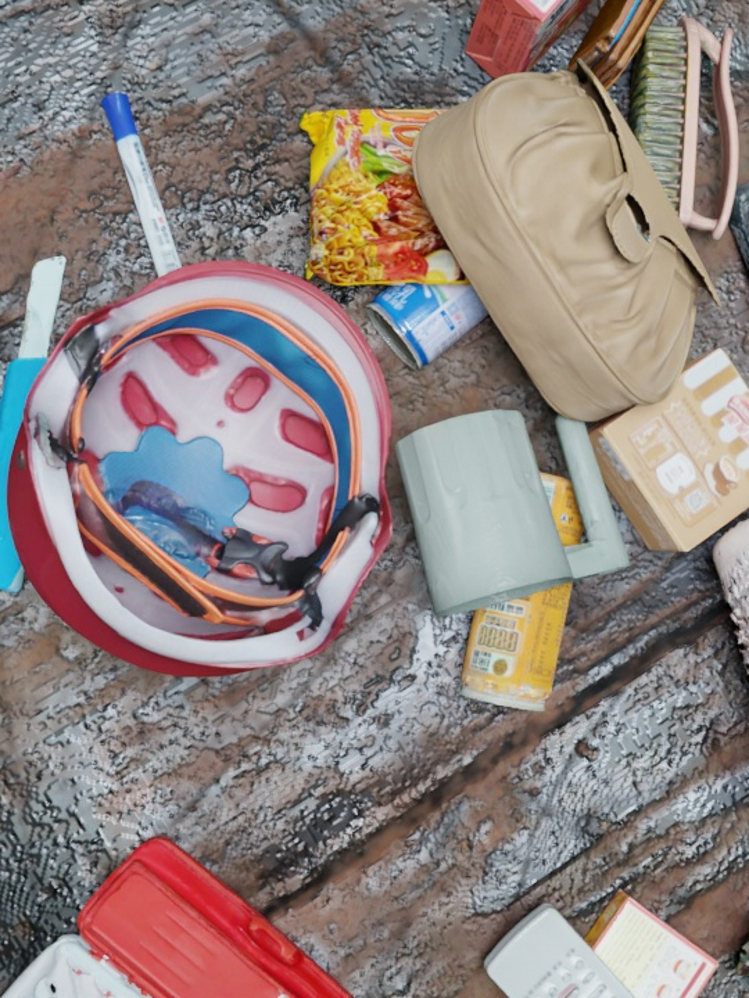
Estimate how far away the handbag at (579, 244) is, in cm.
73.8
